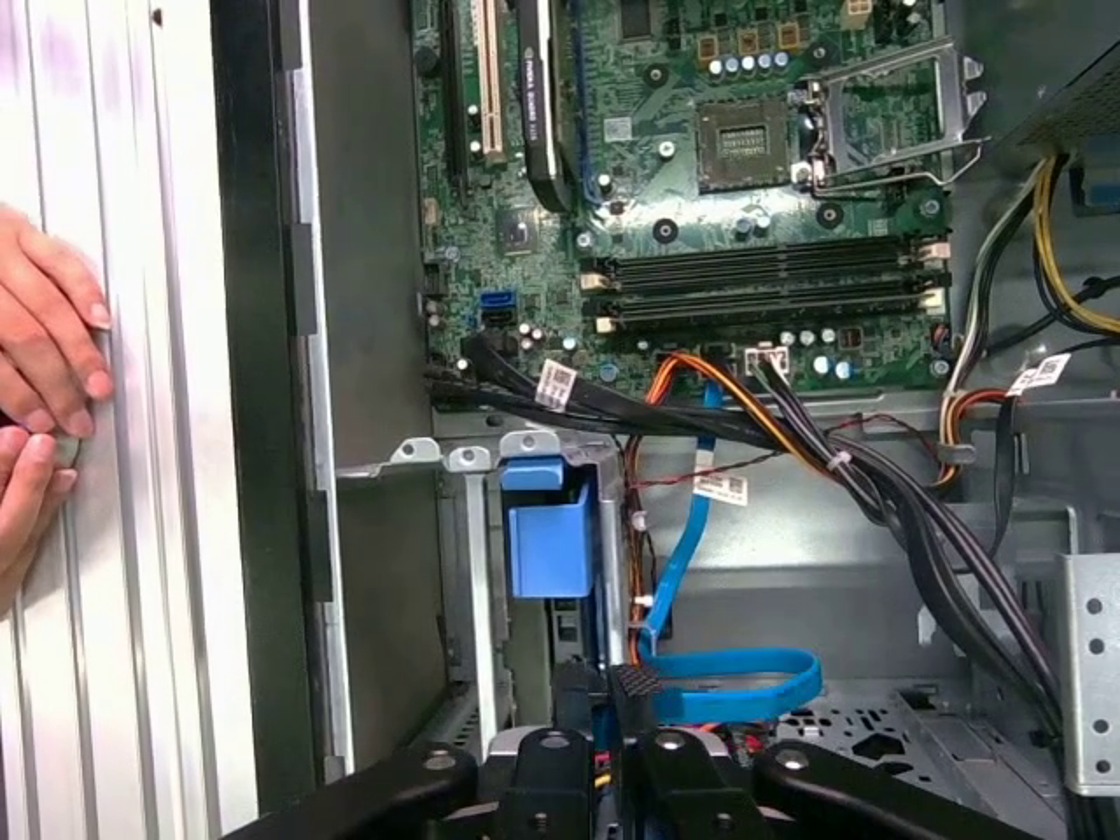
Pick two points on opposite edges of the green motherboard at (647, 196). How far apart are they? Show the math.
Real span ≈ 24.7 cm
Opposite edges: (424, 196), (945, 196)
Span in the image = 945 - 424 = 521 px
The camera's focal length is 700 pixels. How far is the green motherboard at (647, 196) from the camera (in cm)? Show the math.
Depth = focal length · real span / span in the image = 700 · 24.7 / 521 = 33.2 cm
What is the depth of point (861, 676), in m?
0.34
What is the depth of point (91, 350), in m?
0.39
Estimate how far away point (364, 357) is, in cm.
26.8
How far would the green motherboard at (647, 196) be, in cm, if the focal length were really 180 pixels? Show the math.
Depth = focal length · real span / span in the image = 180 · 24.7 / 521 = 8.5 cm
